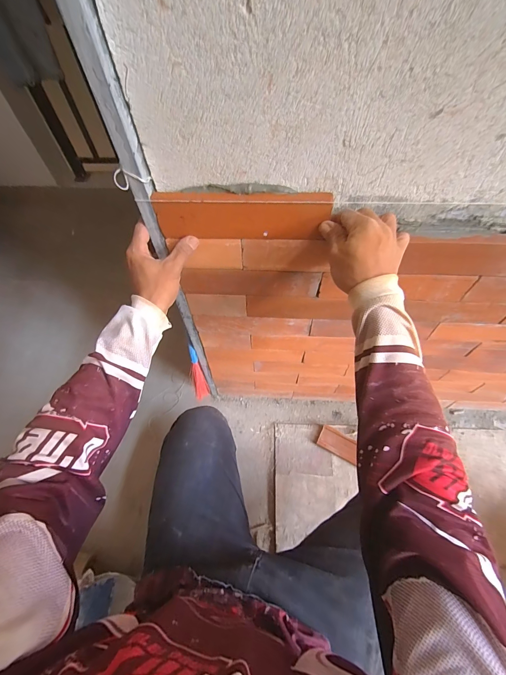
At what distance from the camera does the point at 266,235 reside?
0.415 m

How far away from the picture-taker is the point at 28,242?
1.329m

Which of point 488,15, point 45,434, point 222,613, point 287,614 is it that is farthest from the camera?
point 287,614

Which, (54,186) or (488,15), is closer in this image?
(488,15)

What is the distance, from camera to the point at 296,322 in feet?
1.934

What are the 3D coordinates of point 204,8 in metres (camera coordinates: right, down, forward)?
(-0.041, -0.275, 0.251)

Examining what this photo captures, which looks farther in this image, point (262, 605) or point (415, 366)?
point (262, 605)

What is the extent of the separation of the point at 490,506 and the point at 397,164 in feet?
2.875

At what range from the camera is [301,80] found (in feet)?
0.948

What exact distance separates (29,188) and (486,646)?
190.5 cm

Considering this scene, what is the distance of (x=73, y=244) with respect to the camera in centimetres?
137.0

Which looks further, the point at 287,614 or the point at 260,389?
the point at 260,389

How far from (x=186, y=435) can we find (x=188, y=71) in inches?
23.09

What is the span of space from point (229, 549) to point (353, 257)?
1.627 ft

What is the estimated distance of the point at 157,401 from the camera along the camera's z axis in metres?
0.941

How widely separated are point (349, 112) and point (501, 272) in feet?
1.071

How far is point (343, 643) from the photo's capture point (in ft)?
1.372

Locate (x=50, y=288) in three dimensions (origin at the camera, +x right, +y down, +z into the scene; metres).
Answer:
(-0.851, -0.206, 1.257)

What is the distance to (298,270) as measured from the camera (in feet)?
1.532

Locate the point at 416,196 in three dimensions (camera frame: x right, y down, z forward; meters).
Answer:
(0.207, -0.179, 0.380)

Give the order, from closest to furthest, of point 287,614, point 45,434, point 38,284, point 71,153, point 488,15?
point 488,15 < point 45,434 < point 287,614 < point 38,284 < point 71,153

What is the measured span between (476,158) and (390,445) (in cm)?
33.3

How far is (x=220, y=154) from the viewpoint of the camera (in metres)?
0.351
